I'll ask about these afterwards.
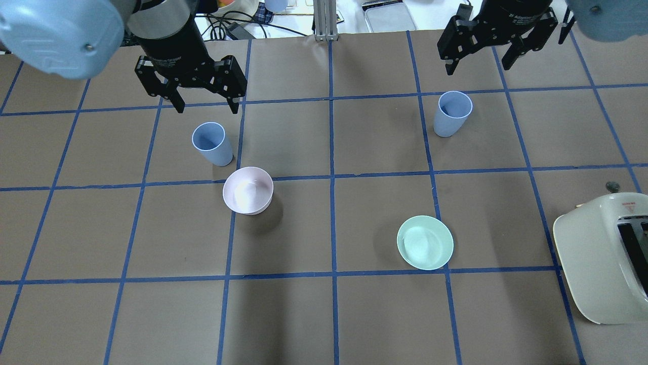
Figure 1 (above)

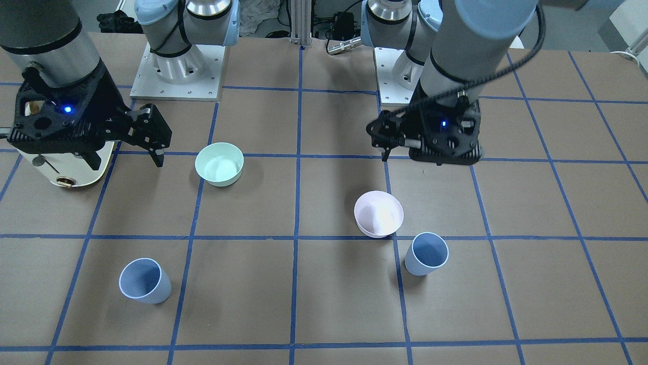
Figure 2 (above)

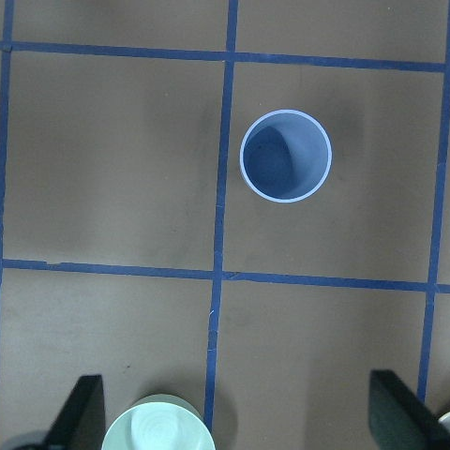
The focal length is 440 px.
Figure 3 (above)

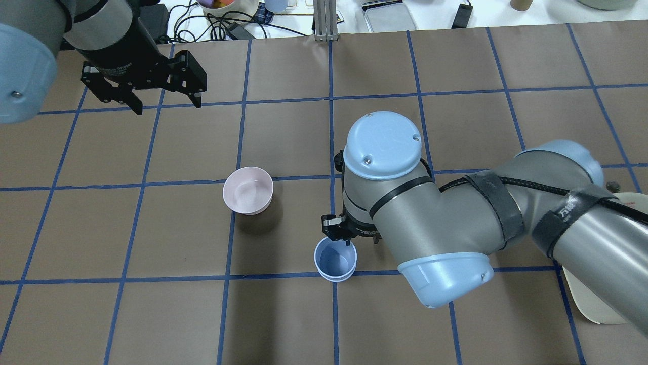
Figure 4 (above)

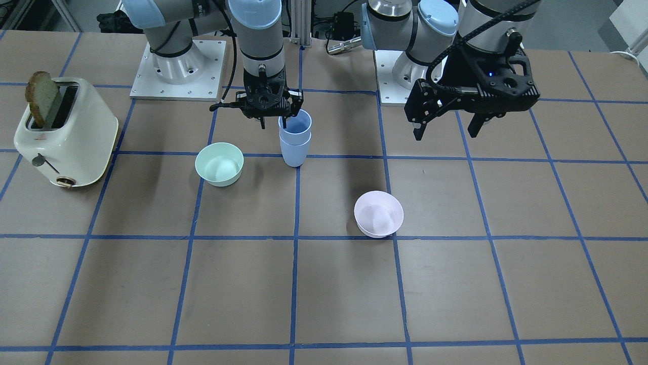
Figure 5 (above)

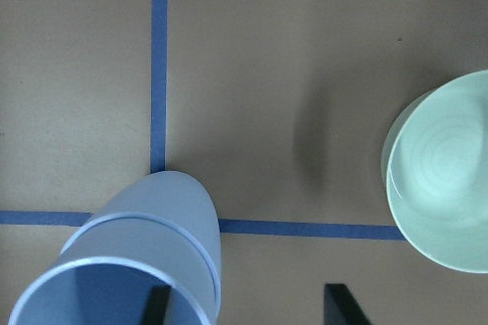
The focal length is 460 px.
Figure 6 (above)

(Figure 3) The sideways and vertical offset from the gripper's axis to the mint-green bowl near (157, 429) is 64 millimeters left and 205 millimeters down.
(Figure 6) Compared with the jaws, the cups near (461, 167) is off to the right.
